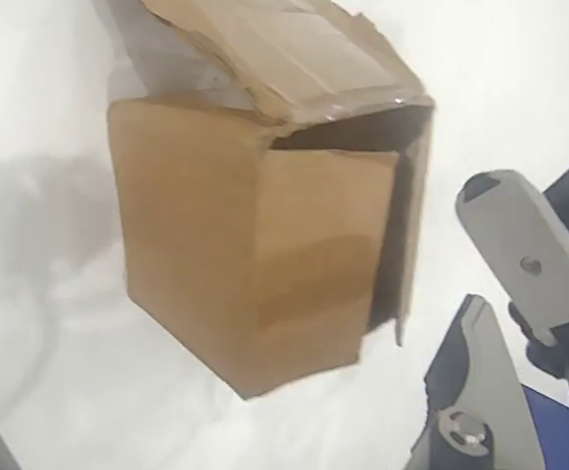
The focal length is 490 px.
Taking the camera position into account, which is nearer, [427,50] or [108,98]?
[108,98]

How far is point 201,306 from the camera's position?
0.507 feet

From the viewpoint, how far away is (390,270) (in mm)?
168

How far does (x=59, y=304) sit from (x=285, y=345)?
0.092m

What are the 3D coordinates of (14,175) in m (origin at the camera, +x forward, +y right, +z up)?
(0.152, -0.089, 0.021)

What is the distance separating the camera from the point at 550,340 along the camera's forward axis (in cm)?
15.6

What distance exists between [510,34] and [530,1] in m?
0.028

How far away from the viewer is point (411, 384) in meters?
0.433

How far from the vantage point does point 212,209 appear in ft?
0.452

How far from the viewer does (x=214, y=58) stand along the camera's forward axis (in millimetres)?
129

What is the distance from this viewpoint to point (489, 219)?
5.99 inches

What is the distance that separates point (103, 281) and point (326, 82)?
0.114m

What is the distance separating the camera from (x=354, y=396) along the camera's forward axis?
36.8cm

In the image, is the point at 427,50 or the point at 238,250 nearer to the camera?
the point at 238,250

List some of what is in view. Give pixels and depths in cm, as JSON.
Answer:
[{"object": "small brown cardboard carton", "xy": [266, 247], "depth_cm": 13.0}]

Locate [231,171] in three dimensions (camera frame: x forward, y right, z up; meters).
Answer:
(0.128, -0.014, 0.017)

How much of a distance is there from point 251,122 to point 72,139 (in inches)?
2.93
